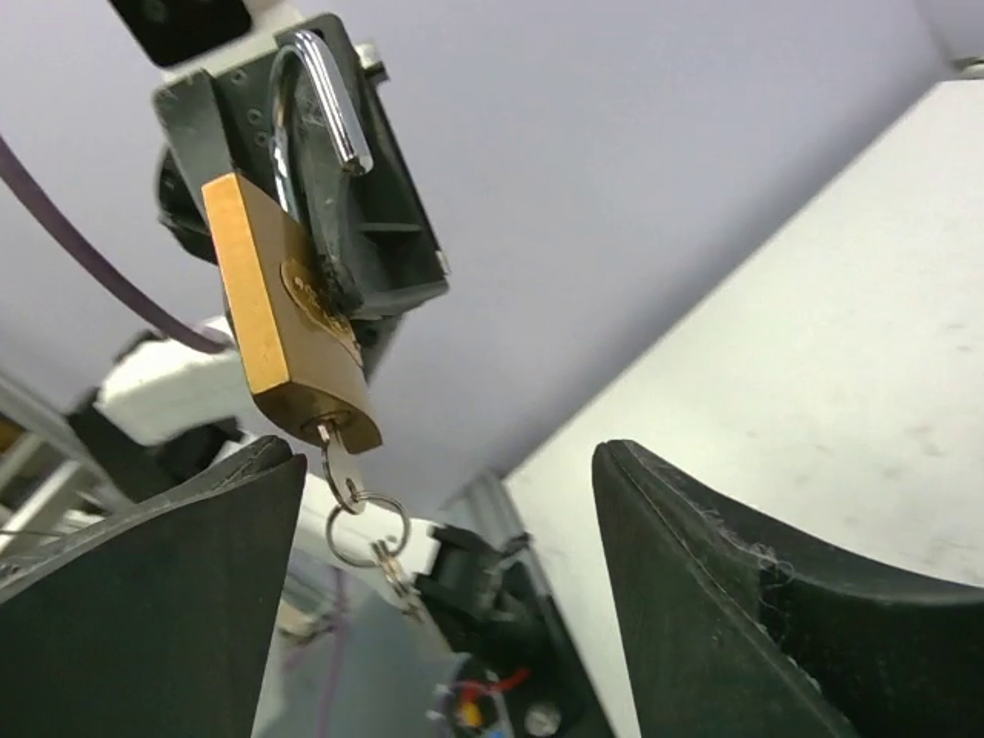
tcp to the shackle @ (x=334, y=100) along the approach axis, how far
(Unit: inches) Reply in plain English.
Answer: Only counting the approach direction, the shackle @ (x=334, y=100) is forward of the fingertip plane by 4.4 inches.
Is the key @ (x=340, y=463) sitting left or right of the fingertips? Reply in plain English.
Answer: From the hand's current position, the key @ (x=340, y=463) is to the left.
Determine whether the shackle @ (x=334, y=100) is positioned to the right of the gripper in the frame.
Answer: No.
